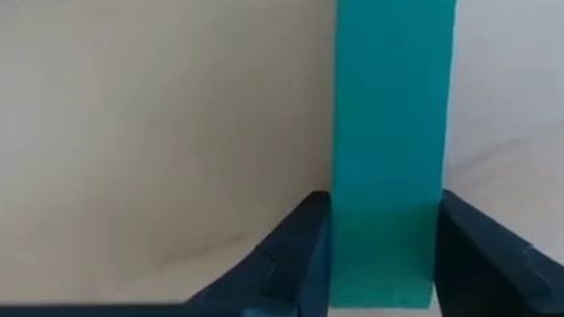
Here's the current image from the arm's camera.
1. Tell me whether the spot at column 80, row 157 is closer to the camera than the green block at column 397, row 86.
No
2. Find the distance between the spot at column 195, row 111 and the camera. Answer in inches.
About 4.0 in from the camera.
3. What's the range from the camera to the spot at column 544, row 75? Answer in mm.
Estimated at 95 mm.
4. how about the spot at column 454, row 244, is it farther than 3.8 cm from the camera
Yes
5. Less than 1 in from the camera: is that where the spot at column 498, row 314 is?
No
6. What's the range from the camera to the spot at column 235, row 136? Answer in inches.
It's about 4.0 in away.
